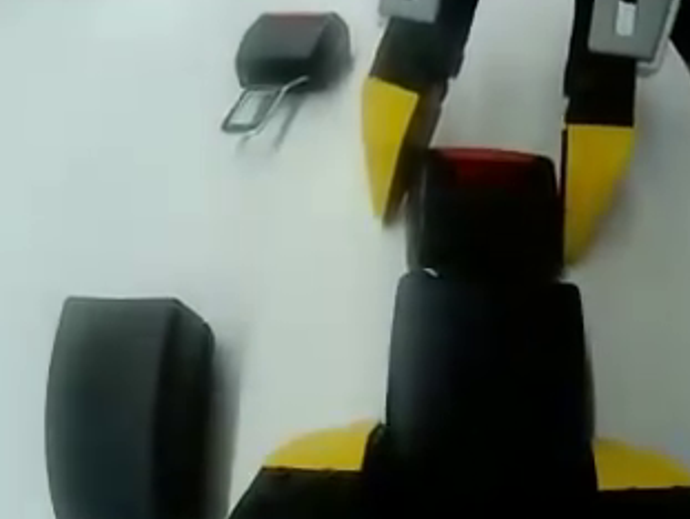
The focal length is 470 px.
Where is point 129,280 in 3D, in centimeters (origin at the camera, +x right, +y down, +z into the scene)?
(-8.6, 1.0, 17.2)

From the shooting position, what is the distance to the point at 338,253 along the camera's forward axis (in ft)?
0.542

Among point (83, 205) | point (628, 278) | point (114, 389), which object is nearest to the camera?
point (114, 389)

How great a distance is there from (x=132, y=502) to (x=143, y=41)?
29.3 centimetres

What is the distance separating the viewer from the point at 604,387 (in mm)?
123

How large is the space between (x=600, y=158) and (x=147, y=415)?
15.3 centimetres

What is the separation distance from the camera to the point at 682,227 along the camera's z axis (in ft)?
0.484

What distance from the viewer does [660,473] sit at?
0.246 feet

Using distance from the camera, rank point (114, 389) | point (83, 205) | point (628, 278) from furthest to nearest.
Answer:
1. point (83, 205)
2. point (628, 278)
3. point (114, 389)

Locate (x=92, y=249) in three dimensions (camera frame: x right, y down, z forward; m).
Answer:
(-0.112, -0.001, 0.184)

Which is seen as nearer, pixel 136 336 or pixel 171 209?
pixel 136 336

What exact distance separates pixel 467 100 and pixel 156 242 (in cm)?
15.1

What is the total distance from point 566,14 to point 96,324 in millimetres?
301

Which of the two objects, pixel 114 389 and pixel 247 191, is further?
pixel 247 191

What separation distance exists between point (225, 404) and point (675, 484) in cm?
12.4

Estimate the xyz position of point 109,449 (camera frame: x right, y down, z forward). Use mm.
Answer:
(-67, 51, 109)

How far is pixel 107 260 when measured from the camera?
0.179 metres

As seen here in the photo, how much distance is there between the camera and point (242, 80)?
0.218 metres

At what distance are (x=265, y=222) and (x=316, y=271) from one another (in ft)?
0.103

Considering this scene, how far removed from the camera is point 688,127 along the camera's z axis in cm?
17.7

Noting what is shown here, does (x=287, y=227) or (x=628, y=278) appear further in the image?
(x=287, y=227)

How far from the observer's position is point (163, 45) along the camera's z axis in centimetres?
27.8

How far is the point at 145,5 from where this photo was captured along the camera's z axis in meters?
0.329
